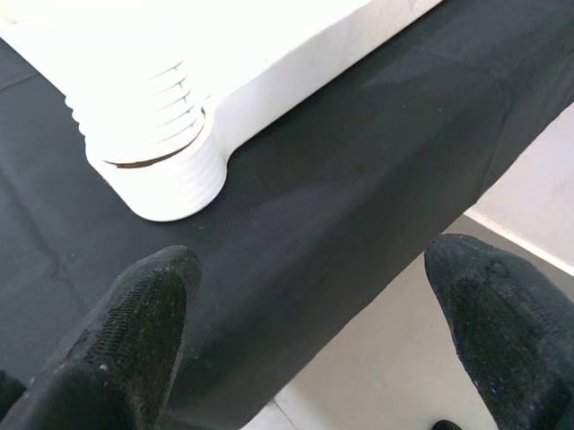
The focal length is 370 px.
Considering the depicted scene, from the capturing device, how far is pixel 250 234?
0.201 m

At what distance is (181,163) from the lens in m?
0.182

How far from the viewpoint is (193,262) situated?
0.096 metres

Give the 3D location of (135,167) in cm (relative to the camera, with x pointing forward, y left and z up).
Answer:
(17.9, 7.7, 2.5)

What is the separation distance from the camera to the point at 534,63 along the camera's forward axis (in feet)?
0.922

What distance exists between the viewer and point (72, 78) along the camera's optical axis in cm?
14.3

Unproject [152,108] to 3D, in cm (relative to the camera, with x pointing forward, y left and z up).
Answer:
(15.5, 5.9, 4.7)

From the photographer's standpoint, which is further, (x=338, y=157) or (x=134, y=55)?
(x=338, y=157)

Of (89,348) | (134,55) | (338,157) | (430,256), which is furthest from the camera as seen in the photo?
(338,157)

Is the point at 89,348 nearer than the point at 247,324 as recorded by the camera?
Yes

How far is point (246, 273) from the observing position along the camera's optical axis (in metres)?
0.189

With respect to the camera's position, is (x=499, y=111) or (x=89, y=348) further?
(x=499, y=111)

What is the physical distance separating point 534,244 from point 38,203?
3.471ft

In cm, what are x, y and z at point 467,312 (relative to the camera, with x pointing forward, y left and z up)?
(8.0, -3.9, -2.0)

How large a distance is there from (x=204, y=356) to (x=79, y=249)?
98mm

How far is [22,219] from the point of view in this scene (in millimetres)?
225

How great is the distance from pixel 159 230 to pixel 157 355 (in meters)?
0.148

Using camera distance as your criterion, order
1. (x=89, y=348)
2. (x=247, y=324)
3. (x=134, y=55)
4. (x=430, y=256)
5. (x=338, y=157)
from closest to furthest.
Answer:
(x=89, y=348) < (x=430, y=256) < (x=134, y=55) < (x=247, y=324) < (x=338, y=157)

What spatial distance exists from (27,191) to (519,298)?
0.280 meters

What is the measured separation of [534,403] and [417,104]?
22.4 cm

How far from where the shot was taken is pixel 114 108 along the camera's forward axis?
0.496 feet

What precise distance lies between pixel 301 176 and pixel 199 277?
0.131 m

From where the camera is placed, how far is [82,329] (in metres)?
0.065
